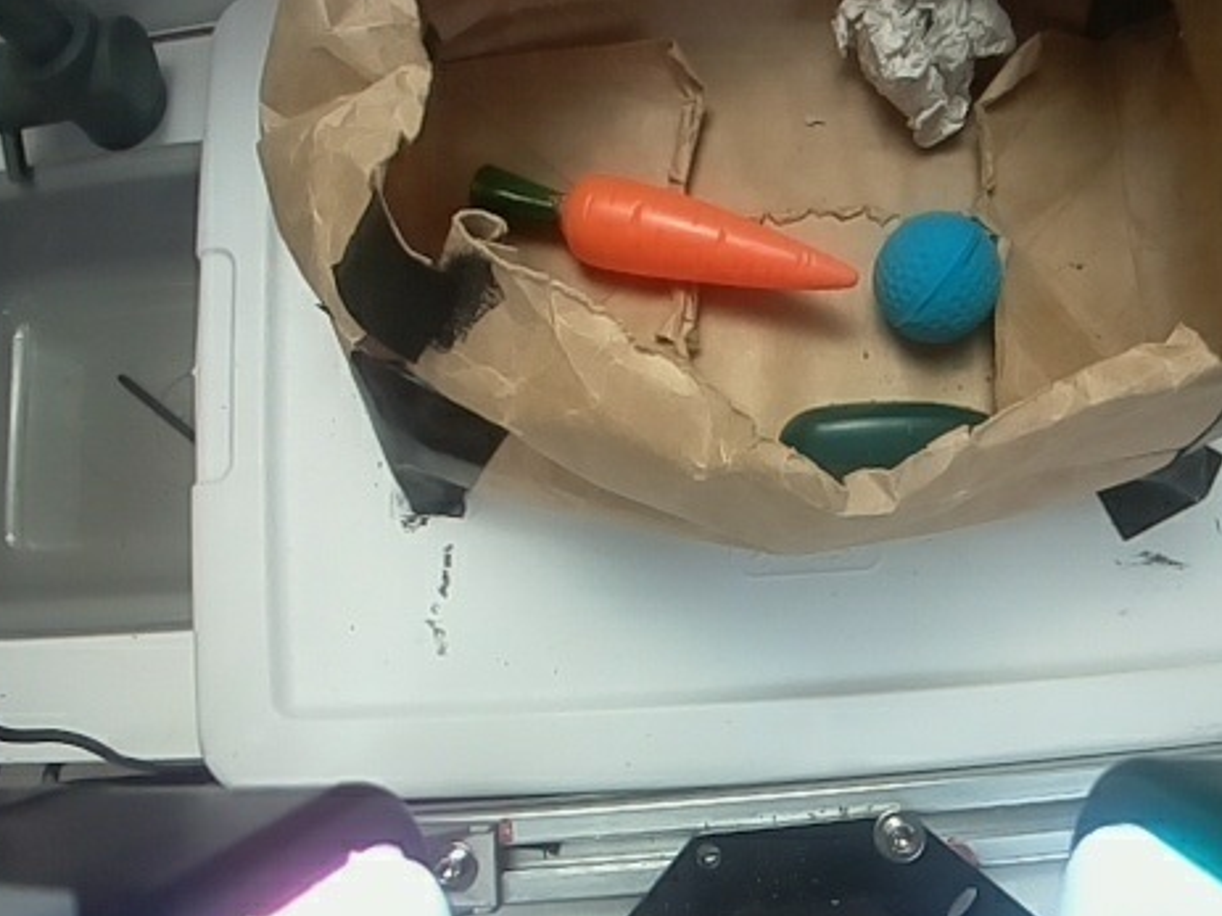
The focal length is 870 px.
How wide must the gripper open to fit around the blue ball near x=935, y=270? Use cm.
roughly 3.8 cm
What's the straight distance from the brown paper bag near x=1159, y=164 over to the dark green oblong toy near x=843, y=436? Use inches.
Roughly 5.3 in in a straight line.
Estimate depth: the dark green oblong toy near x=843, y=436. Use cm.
Close to 26.5 cm.
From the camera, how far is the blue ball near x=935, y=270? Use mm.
Close to 259 mm.
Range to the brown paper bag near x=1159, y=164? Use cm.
Depth: 26.8 cm.
